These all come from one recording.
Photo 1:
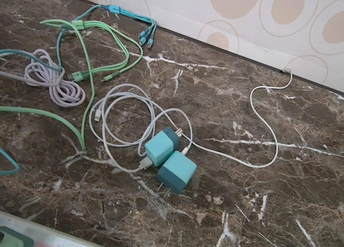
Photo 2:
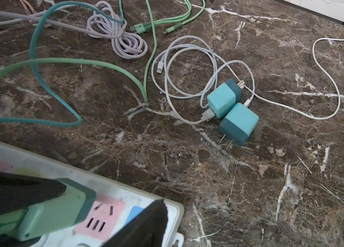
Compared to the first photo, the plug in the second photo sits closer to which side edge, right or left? right
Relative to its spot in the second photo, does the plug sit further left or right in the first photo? left
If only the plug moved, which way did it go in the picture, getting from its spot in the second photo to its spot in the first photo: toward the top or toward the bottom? toward the bottom
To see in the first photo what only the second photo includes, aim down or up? down
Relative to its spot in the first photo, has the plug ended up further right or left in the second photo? right
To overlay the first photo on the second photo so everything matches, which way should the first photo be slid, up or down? up
